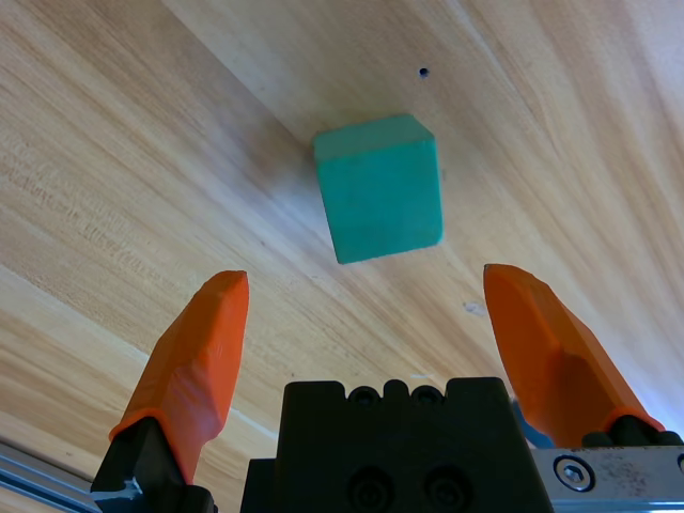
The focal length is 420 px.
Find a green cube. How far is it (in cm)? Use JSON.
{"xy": [377, 187], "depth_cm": 14.2}
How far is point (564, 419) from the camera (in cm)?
9.6
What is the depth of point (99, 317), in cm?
21.0
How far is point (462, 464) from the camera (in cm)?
6.3
